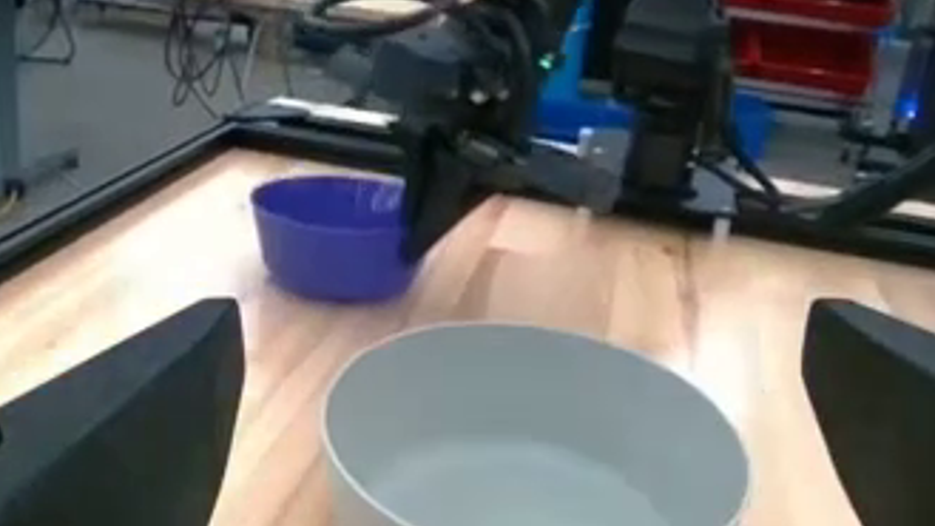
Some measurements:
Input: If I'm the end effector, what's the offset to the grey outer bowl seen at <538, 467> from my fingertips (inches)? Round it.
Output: 1 right, 8 down and 9 forward
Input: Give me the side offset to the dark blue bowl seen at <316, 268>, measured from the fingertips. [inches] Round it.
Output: 3 left
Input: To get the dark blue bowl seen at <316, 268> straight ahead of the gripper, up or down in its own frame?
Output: down
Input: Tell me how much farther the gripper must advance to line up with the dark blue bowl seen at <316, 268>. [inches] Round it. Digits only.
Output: 16
